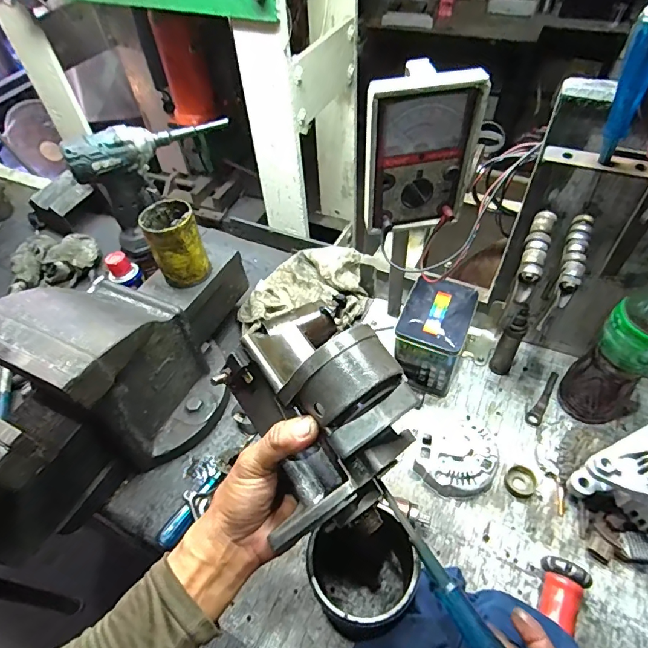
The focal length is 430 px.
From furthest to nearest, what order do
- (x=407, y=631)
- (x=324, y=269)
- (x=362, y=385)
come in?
(x=324, y=269) → (x=407, y=631) → (x=362, y=385)

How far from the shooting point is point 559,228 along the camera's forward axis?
1.774 feet

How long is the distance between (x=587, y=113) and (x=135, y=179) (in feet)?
2.033

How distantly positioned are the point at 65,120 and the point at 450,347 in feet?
3.899

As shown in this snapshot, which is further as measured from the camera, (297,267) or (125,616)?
(297,267)

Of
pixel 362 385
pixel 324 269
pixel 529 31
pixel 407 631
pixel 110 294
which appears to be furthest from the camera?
pixel 529 31

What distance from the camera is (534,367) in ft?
2.278

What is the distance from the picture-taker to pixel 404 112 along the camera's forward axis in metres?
0.453

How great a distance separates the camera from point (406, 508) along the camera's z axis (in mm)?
536

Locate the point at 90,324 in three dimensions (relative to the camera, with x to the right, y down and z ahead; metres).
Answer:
(-0.280, 0.001, 0.519)

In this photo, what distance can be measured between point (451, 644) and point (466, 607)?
0.092m

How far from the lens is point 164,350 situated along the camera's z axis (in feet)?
1.976

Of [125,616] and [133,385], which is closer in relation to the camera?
[125,616]

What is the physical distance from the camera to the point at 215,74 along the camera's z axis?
3.499 feet

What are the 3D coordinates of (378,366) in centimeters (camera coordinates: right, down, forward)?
(3.8, 2.9, 30.2)

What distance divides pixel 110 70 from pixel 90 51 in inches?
9.06

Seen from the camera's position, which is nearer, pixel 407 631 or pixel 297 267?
pixel 407 631

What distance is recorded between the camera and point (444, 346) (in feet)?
1.924

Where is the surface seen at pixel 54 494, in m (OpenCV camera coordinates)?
(-0.335, 0.211, 0.537)

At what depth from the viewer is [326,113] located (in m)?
1.129

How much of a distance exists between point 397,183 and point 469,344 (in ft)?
1.104

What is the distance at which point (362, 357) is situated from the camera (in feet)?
0.989
